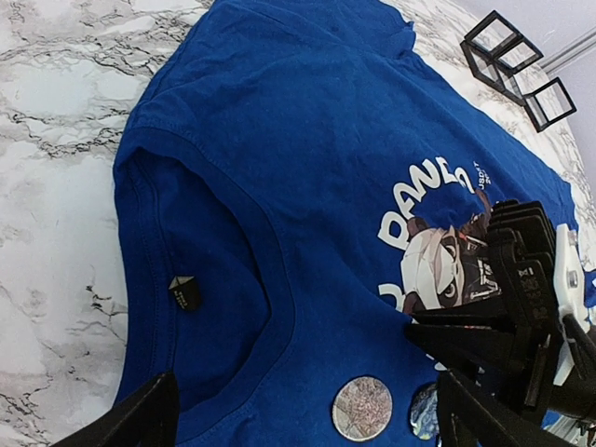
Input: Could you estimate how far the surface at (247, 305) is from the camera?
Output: 163 millimetres
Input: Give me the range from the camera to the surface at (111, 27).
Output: 175 millimetres
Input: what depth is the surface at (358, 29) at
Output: 269 millimetres
